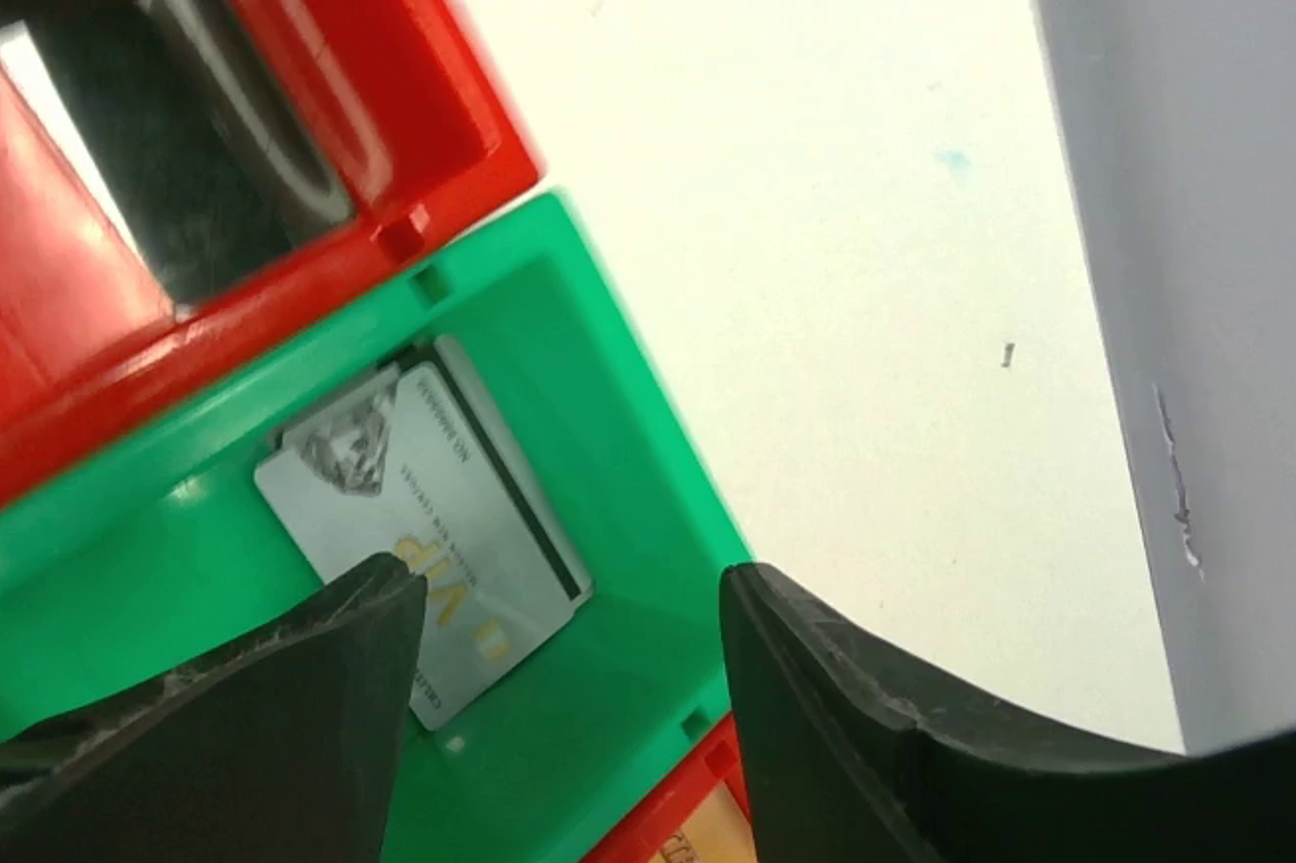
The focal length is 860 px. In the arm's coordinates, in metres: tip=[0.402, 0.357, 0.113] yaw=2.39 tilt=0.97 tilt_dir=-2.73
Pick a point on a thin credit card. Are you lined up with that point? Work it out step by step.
Thin credit card: at (396, 474)
Spot straight below the gripper: (392, 530)
Offset right in the image ≈ -0.003 m
Offset up in the image ≈ 0.016 m
Image right, in the arm's axes = (cos(yaw), sin(yaw)) = (cos(2.39), sin(2.39)) = (-0.731, 0.683)
Image up, in the arm's axes = (-sin(yaw), cos(yaw)) = (-0.683, -0.731)
Move = offset right · image right + offset up · image up = -0.003 · (-0.731, 0.683) + 0.016 · (-0.683, -0.731) = (-0.009, -0.014) m
New position = tip + move = (0.402, 0.357) + (-0.009, -0.014) = (0.393, 0.343) m
Length of the move = √((-0.009)² + (-0.014)²) = 0.017 m
Lined up (within 0.02 m)? 0.017 < 0.02, so yes
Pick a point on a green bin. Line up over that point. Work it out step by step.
Green bin: at (139, 561)
Spot straight below the gripper: (392, 530)
Offset right in the image ≈ -0.063 m
Offset up in the image ≈ -0.004 m
Image right, in the arm's axes = (cos(yaw), sin(yaw)) = (cos(2.39), sin(2.39)) = (-0.731, 0.683)
Image up, in the arm's axes = (-sin(yaw), cos(yaw)) = (-0.683, -0.731)
Move = offset right · image right + offset up · image up = -0.063 · (-0.731, 0.683) + (-0.004) · (-0.683, -0.731) = (0.049, -0.040) m
New position = tip + move = (0.402, 0.357) + (0.049, -0.040) = (0.451, 0.317) m
Length of the move = √(0.049² + (-0.040)²) = 0.063 m
Lined up already (within 0.02 m)? 0.063 ≥ 0.02, so no
